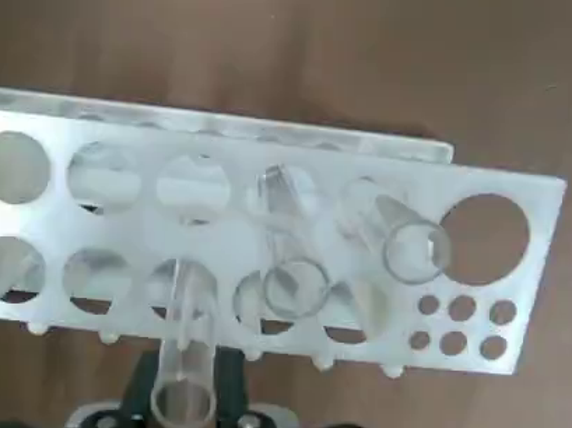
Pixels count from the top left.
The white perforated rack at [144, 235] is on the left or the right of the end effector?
Left.
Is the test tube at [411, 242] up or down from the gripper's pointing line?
Up.
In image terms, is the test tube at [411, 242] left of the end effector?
No.
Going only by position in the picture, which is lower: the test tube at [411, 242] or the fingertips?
The fingertips.
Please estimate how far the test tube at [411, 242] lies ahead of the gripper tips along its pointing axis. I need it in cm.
1.1 centimeters.
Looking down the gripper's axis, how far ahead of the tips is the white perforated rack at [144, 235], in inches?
0.7 inches.
